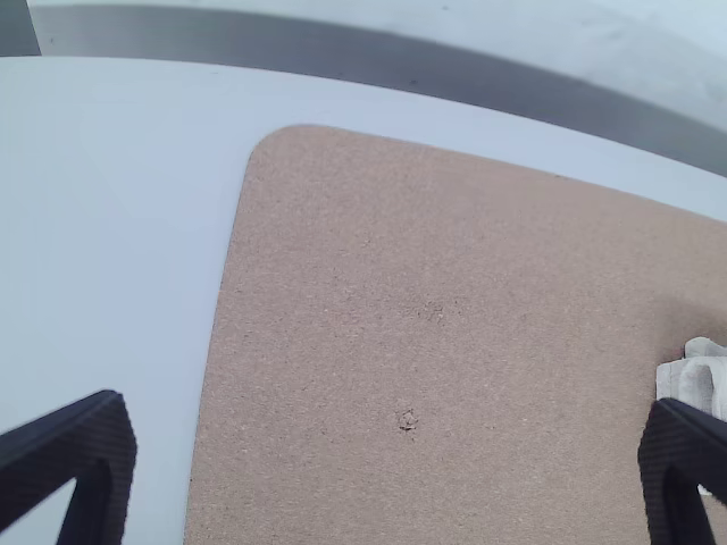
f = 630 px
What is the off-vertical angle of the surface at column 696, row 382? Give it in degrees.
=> 28
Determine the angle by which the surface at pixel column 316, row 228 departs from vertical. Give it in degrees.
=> 89
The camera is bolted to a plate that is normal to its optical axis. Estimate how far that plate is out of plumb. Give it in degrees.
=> 67
